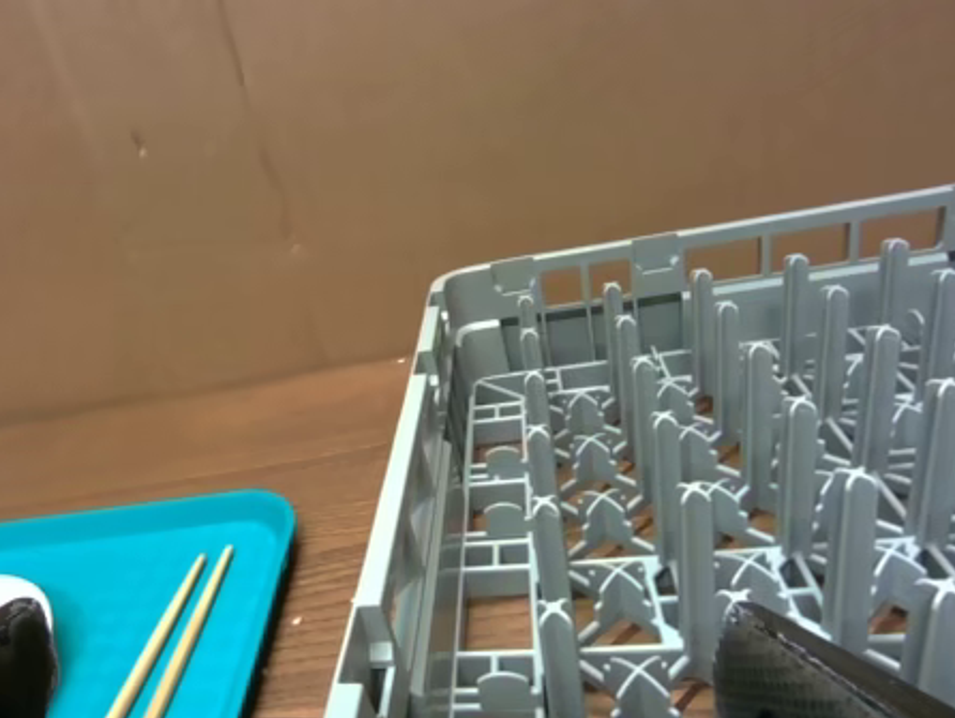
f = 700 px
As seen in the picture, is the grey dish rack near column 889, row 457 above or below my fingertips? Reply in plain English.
The grey dish rack near column 889, row 457 appears above the fingertips in the picture.
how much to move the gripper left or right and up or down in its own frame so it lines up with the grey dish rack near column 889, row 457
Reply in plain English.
Go 249 mm to the right and 103 mm down.
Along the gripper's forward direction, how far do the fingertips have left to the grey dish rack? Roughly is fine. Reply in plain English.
The grey dish rack: 223 mm.
